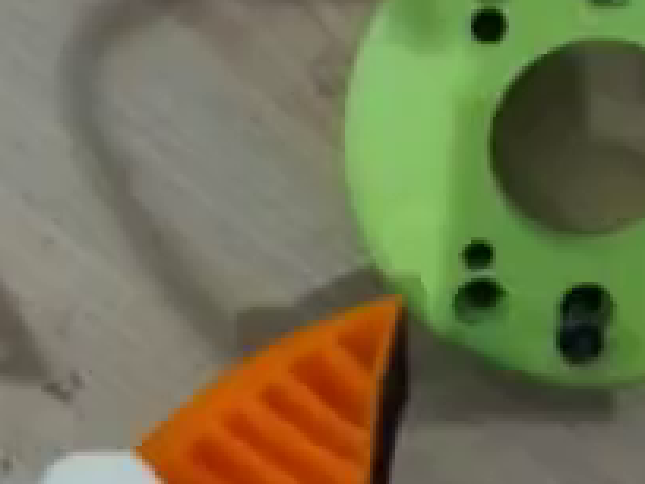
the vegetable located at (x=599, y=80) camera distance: 20.7 centimetres
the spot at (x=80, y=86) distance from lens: 22.5 centimetres
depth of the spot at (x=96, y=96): 22.4 centimetres
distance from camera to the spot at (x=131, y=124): 22.4 centimetres
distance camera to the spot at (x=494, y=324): 20.1 centimetres
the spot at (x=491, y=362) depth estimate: 22.1 centimetres
